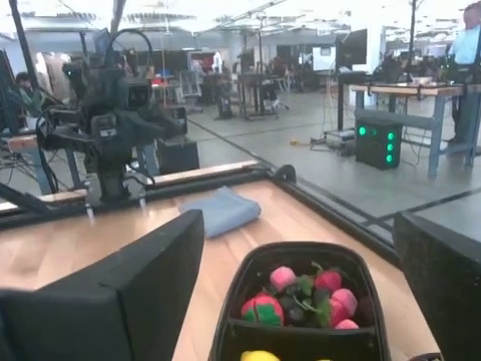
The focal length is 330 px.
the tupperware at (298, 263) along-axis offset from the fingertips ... 273 millimetres
